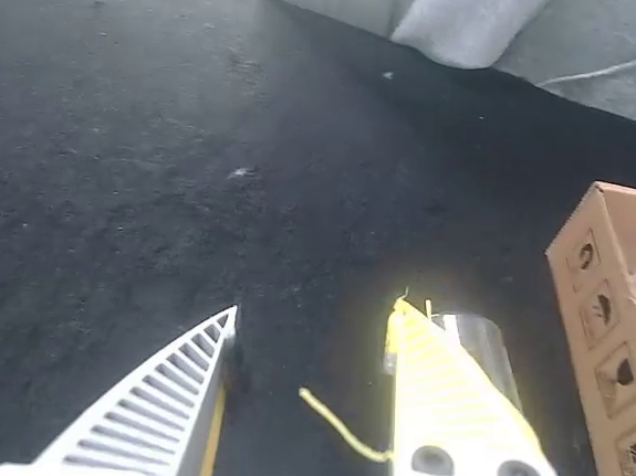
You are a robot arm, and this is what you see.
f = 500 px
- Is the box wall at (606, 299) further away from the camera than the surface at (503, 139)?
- nope
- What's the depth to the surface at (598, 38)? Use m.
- The depth is 0.36 m.
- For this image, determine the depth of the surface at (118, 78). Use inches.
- The surface at (118, 78) sits about 13 in away.
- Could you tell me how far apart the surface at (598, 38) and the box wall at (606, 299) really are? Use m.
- That's roughly 0.23 m.
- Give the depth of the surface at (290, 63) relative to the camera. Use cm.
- I'd estimate 38 cm.
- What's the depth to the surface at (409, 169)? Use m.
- Its depth is about 0.32 m.
